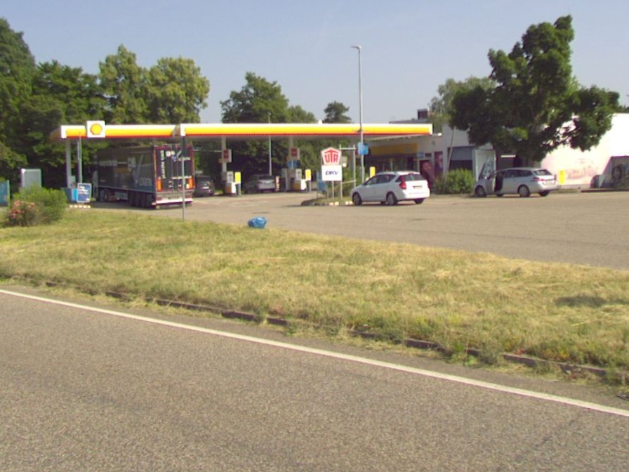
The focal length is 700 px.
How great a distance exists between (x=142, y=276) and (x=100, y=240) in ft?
15.3

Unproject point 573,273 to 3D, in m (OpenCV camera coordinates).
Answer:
(3.27, 0.45, 8.94)

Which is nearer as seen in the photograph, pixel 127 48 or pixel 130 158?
pixel 130 158

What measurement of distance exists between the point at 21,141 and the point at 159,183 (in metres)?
37.7

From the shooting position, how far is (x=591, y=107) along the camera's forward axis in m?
37.9

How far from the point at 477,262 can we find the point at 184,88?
71.7 meters

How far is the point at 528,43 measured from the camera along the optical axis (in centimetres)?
3879

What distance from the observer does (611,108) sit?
38337 millimetres

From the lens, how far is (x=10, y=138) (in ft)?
232

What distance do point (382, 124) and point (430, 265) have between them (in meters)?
50.5

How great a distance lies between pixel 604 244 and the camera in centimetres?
1411

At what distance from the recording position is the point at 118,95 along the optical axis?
2923 inches

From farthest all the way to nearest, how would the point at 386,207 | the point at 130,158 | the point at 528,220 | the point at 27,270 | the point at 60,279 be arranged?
the point at 130,158 > the point at 386,207 > the point at 528,220 > the point at 27,270 > the point at 60,279

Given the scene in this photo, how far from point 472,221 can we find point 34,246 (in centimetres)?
1219

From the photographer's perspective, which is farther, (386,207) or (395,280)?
(386,207)

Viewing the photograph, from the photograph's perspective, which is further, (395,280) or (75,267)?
(75,267)

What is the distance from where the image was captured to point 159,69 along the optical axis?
76901mm

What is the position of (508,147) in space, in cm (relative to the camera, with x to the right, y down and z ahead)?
(1086, -479, 3902)

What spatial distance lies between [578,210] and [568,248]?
405 inches

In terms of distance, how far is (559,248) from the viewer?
13819mm

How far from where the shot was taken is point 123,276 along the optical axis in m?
9.80

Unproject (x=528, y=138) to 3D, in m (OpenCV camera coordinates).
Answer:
(12.06, -5.36, 39.37)

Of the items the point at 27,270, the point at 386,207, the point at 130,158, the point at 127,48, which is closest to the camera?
the point at 27,270
